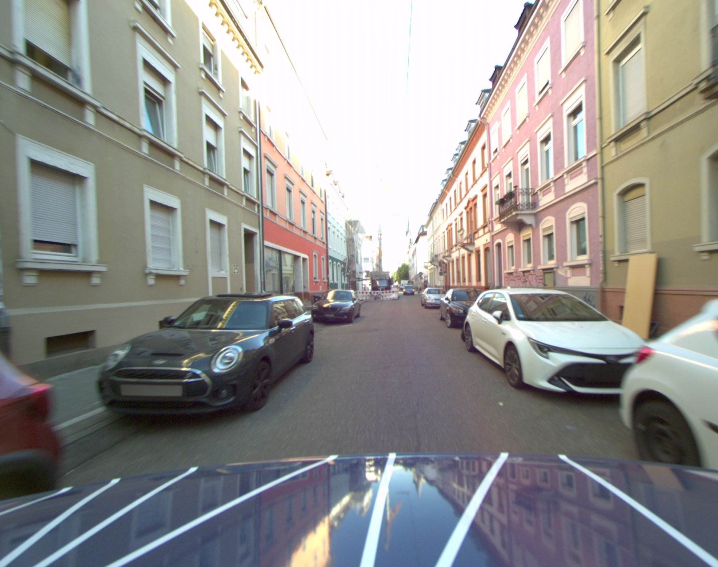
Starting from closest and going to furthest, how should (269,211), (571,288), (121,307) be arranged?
(121,307)
(571,288)
(269,211)

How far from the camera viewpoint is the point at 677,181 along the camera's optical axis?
6339 millimetres

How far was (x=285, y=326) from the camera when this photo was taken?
5.97 meters

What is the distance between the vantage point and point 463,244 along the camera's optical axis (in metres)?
24.1

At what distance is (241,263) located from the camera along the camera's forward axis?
43.1 ft

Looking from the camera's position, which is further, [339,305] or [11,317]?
[339,305]

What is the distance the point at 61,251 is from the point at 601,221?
12.5m

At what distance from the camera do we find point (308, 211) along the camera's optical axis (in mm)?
23371

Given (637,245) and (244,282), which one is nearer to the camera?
(637,245)

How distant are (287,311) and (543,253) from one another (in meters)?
11.0

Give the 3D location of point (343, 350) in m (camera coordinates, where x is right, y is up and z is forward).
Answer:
(-0.37, -1.80, 8.94)

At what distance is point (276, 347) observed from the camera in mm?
5158

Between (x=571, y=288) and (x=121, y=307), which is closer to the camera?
(x=121, y=307)

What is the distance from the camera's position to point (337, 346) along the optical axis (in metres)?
9.47

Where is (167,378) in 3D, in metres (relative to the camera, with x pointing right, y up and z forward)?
(-2.06, -1.04, 3.83)

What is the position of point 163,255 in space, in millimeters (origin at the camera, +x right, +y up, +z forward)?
(-5050, 719, 9282)

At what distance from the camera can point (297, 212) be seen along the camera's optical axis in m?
20.7

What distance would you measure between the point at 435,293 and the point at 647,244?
16.9m

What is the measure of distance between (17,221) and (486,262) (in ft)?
69.0

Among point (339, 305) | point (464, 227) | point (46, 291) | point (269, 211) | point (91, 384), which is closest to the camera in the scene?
point (91, 384)

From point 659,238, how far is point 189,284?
12070mm

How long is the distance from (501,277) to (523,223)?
17.0ft

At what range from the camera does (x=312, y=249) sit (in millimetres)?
23973
